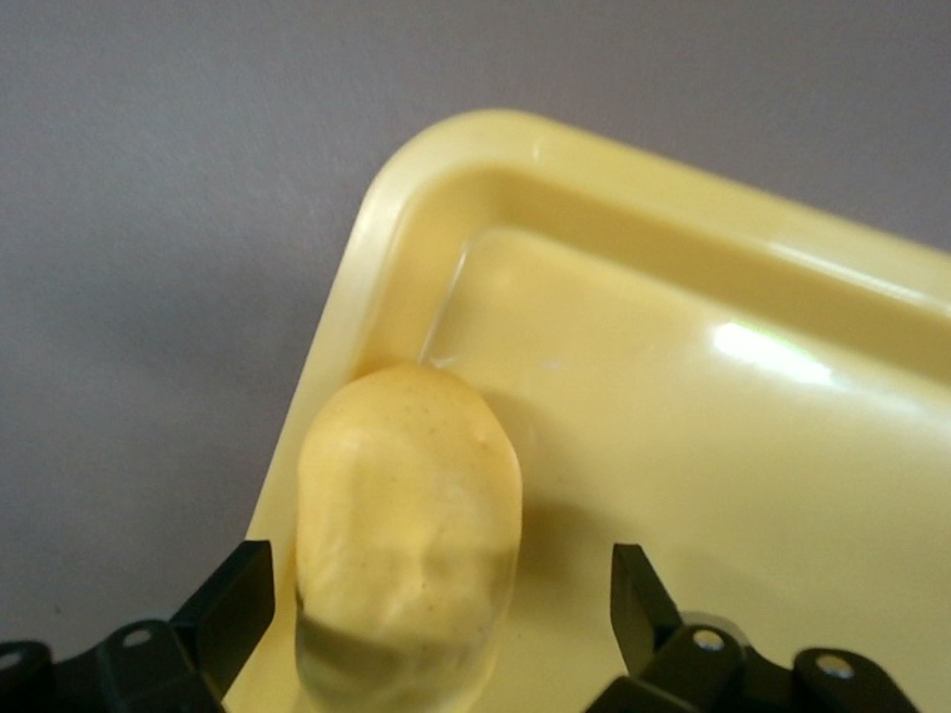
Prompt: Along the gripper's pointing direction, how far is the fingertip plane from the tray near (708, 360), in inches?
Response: 0.6 in

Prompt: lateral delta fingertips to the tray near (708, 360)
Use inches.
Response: right by 3.1 in

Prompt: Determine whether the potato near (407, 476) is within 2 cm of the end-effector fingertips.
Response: no

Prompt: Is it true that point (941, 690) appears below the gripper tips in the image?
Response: yes

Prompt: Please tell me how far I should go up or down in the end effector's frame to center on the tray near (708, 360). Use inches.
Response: up by 2.4 in

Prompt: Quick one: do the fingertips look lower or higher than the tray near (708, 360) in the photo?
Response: lower

